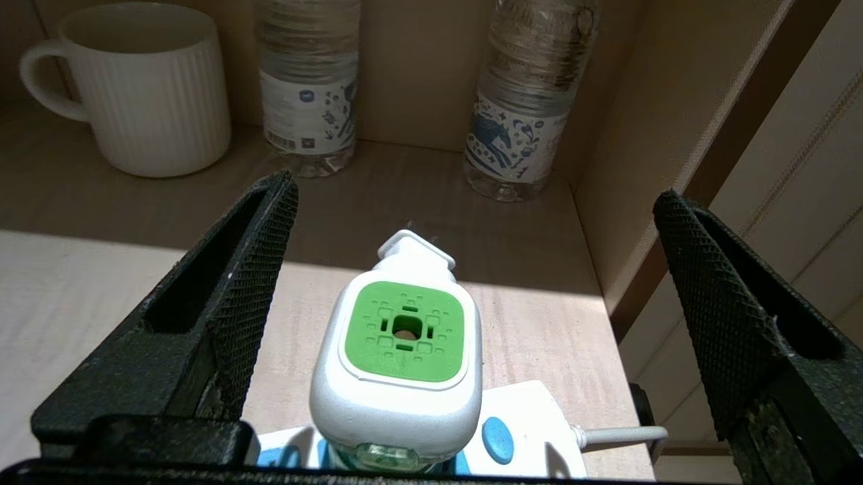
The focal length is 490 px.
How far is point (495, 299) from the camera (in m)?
0.291
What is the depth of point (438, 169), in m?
0.388
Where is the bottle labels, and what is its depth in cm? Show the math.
Location: (507, 136)
Edges: (470, 130), (554, 153)
Size in the image = sqrt((554 - 470)^2 + (153 - 130)^2) = 87 px
True size: about 6.1 cm
Depth = focal length * true size / size in the image = 490 * 6.1 / 87 = 34.4 cm
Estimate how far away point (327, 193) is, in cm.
35.3
